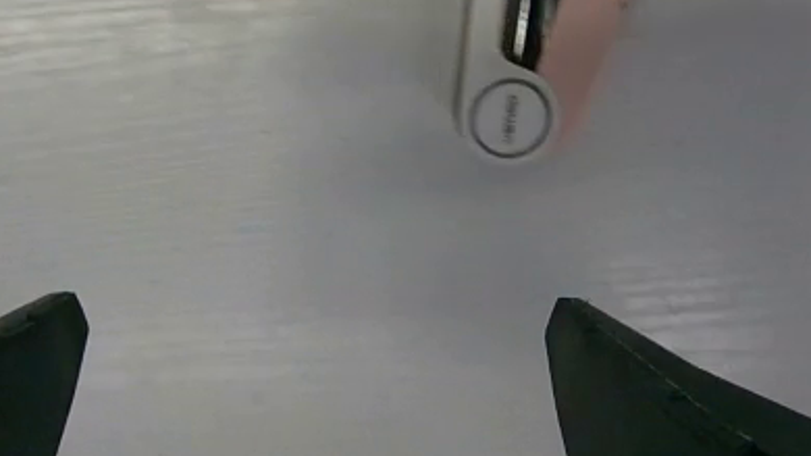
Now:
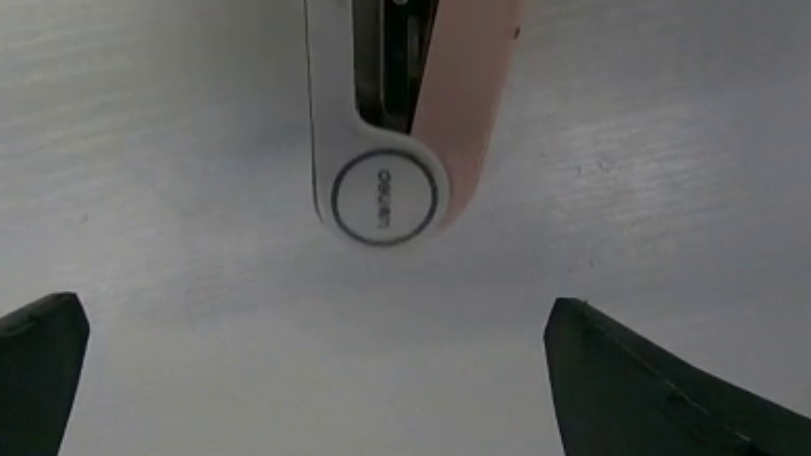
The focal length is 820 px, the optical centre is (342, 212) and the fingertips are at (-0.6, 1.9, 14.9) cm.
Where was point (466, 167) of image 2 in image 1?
[575, 105]
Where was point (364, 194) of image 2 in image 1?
[496, 113]
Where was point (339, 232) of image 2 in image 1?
[473, 142]
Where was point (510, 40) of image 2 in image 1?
[619, 10]
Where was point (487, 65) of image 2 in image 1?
[599, 27]
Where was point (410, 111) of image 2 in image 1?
[537, 56]
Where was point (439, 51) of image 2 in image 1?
[565, 13]
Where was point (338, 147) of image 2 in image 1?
[481, 72]
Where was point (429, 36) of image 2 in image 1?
[559, 2]
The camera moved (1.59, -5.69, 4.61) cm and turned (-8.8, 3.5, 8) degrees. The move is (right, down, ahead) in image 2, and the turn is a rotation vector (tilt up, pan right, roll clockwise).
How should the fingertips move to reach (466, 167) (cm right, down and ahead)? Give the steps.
In image 1: (575, 105)
Lens distortion: small
With the camera's turn undone = (575, 105) rotated by (8.8, -3.5, -8) degrees = (503, -53)
Parallax in y = -53 - 167 = -220 px
Pixels from centre = -53 - 212 = -265 px
Depth = (focal length * move down - pixels from centre * move ahead) / parallax = (820 * (-5.69) - (-265) * 4.61) / (-220) = (-4665.8 - (-1221.65)) / (-220) = -3444.15 / (-220) = 15.7 cm
Right of the camera = (x - centre x) * depth / focal length = (466 - 342) * 15.7 / 820 = 2.4 cm
Down from the camera = (y - centre y) * depth / focal length = (167 - 212) * 15.7 / 820 = -0.9 cm
Offset = (right, down, depth) - fingertips = (2.4, -0.9, 15.7) - (-0.6, 1.9, 14.9) = (3.0, -2.8, 0.8) cm
Between the fingers? no
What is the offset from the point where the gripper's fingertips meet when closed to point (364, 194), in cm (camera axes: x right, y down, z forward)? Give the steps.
In image 1: (496, 113)
Lens distortion: small
With the camera's turn undone = (496, 113) rotated by (8.8, -3.5, -8) degrees = (424, -34)
Parallax in y = -34 - 194 = -228 px
Pixels from centre = -34 - 212 = -246 px
Depth = (focal length * move down - pixels from centre * move ahead) / parallax = (820 * (-5.69) - (-246) * 4.61) / (-228) = (-4665.8 - (-1134.06)) / (-228) = -3531.74 / (-228) = 15.5 cm
Right of the camera = (x - centre x) * depth / focal length = (364 - 342) * 15.5 / 820 = 0.4 cm
Down from the camera = (y - centre y) * depth / focal length = (194 - 212) * 15.5 / 820 = -0.3 cm
Offset = (right, down, depth) - fingertips = (0.4, -0.3, 15.5) - (-0.6, 1.9, 14.9) = (1.0, -2.2, 0.6) cm
Between the fingers? no
